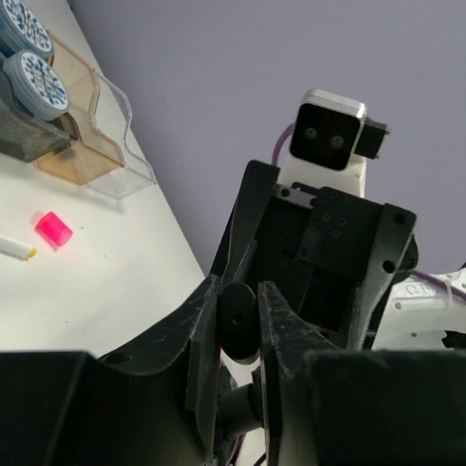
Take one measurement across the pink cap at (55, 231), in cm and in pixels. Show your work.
Physical size ≈ 3.3 cm
Edge pixels: (41, 218), (65, 241)
Size in the image = √((65 - 41)² + (241 - 218)²) = 33 px
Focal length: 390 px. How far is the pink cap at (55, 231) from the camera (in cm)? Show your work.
Depth = focal length × physical size / size in the image = 390 × 3.3 / 33 = 39.0 cm
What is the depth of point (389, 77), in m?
0.713
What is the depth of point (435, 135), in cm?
71.4
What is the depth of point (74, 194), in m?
0.476
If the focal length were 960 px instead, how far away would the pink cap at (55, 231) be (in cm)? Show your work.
Depth = focal length × physical size / size in the image = 960 × 3.3 / 33 = 96.0 cm
